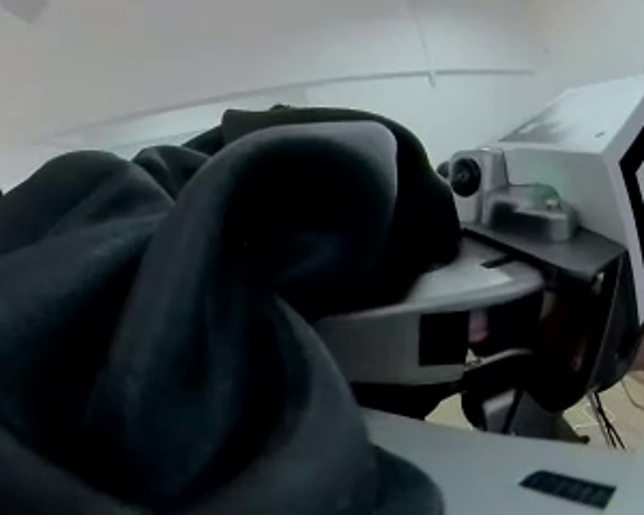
### Along the viewing direction, how far away is point (415, 127) (feet)?
9.7 ft

### What's the z-distance of point (213, 13) from the camera (feet)?
8.0 ft

### Could you work out the distance between point (3, 86) and point (215, 41) (feet)?
8.4 ft

### how far away is point (213, 13) from point (484, 13)
Measure in feet.
8.9 ft

